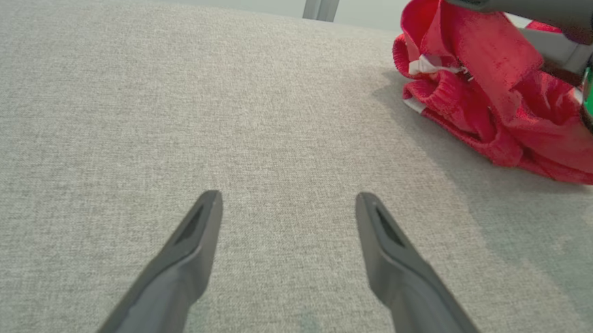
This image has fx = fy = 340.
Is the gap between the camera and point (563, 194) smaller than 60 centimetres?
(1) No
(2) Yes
2
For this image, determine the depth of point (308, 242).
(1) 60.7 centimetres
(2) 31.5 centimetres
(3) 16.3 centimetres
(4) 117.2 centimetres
3
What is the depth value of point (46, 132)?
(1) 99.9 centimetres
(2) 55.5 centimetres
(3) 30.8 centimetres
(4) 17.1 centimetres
4
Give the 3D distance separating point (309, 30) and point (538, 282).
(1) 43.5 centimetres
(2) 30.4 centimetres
2
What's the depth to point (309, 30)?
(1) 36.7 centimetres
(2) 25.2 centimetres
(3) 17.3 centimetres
1
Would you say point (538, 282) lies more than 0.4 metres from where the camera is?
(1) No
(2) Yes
1
